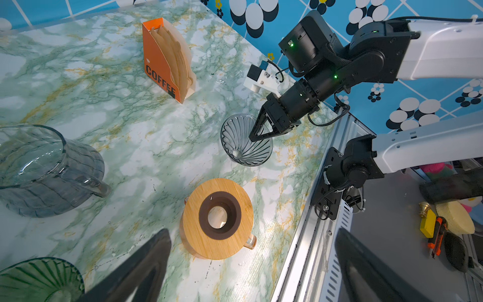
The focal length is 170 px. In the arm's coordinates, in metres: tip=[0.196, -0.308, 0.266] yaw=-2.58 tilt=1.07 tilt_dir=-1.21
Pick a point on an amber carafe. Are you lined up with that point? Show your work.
Amber carafe: at (217, 217)
Spot straight below the gripper: (208, 248)
Gap right in the image ≈ 0.010 m
Gap up in the image ≈ 0.038 m
Image right, in the arm's axes = (cos(yaw), sin(yaw)) = (cos(-2.58), sin(-2.58)) = (-0.846, -0.533)
Image up, in the arm's axes = (-sin(yaw), cos(yaw)) = (0.533, -0.846)
Move = gap right × image right + gap up × image up = 0.010 × (-0.846, -0.533) + 0.038 × (0.533, -0.846) = (0.012, -0.037) m
Target = tip + move = (0.196, -0.308) + (0.012, -0.037) = (0.208, -0.345) m
Length of the move = √(0.012² + (-0.037)²) = 0.039 m
Lined up (within 0.02 m)? 0.039 ≥ 0.02, so no
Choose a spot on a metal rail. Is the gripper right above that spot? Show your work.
Metal rail: at (308, 235)
Spot straight below the gripper: (208, 248)
Gap right in the image ≈ 0.232 m
Gap up in the image ≈ 0.027 m
Image right, in the arm's axes = (cos(yaw), sin(yaw)) = (cos(-2.58), sin(-2.58)) = (-0.846, -0.533)
Image up, in the arm's axes = (-sin(yaw), cos(yaw)) = (0.533, -0.846)
Move = gap right × image right + gap up × image up = 0.232 × (-0.846, -0.533) + 0.027 × (0.533, -0.846) = (-0.182, -0.146) m
Target = tip + move = (0.196, -0.308) + (-0.182, -0.146) = (0.014, -0.454) m
Length of the move = √((-0.182)² + (-0.146)²) = 0.233 m
Lined up (within 0.02 m)? 0.233 ≥ 0.02, so no
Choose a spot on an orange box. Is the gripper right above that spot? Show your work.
Orange box: at (167, 60)
Spot straight below the gripper: (208, 248)
Gap right in the image ≈ -0.124 m
Gap up in the image ≈ 0.312 m
Image right, in the arm's axes = (cos(yaw), sin(yaw)) = (cos(-2.58), sin(-2.58)) = (-0.846, -0.533)
Image up, in the arm's axes = (-sin(yaw), cos(yaw)) = (0.533, -0.846)
Move = gap right × image right + gap up × image up = -0.124 × (-0.846, -0.533) + 0.312 × (0.533, -0.846) = (0.271, -0.198) m
Target = tip + move = (0.196, -0.308) + (0.271, -0.198) = (0.467, -0.506) m
Length of the move = √(0.271² + (-0.198)²) = 0.336 m
Lined up (within 0.02 m)? 0.336 ≥ 0.02, so no
